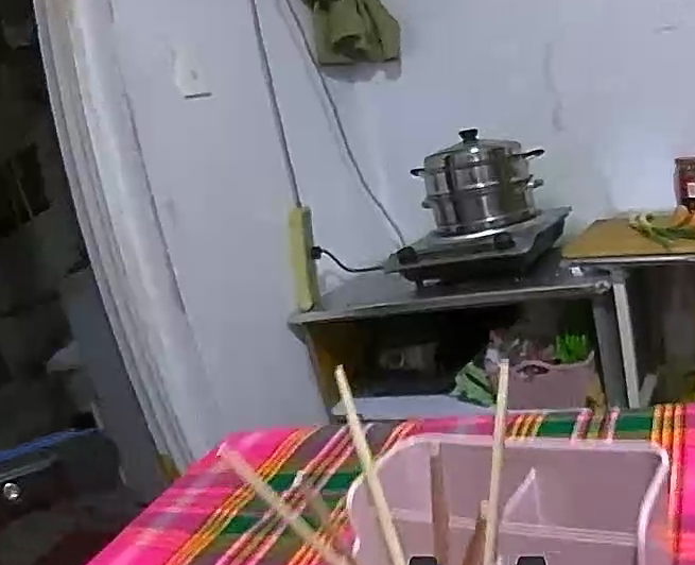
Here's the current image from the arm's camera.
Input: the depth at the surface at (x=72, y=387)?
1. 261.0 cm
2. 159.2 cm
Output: 1. 261.0 cm
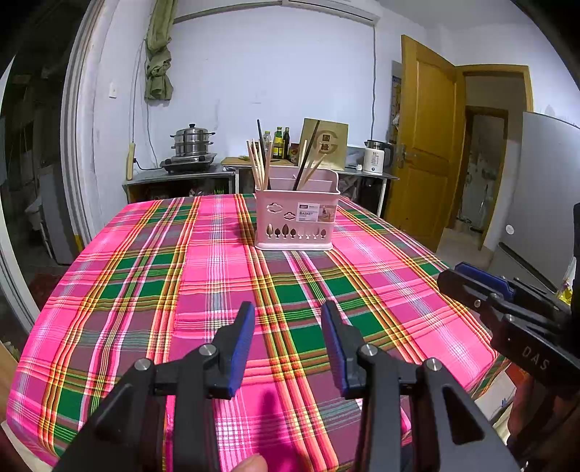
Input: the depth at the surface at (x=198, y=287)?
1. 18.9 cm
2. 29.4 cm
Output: 2. 29.4 cm
